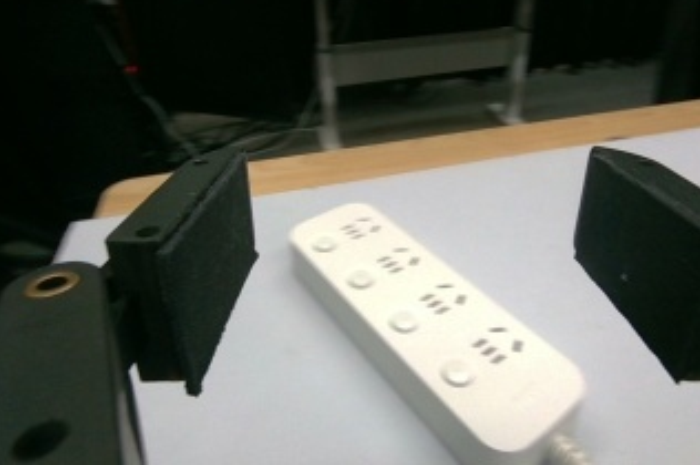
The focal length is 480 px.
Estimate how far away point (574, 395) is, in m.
0.23
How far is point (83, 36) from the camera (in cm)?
126.9
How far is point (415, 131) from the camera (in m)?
2.09
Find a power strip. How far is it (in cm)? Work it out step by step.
Position in the image: (433, 322)
Edges: (389, 381), (466, 281)
Size in pixels = √((466 − 389)² + (381 − 281)²) = 126 px
Physical size ≈ 7.5 cm
Depth = focal length × physical size / size in pixels = 480 × 7.5 / 126 = 28.6 cm
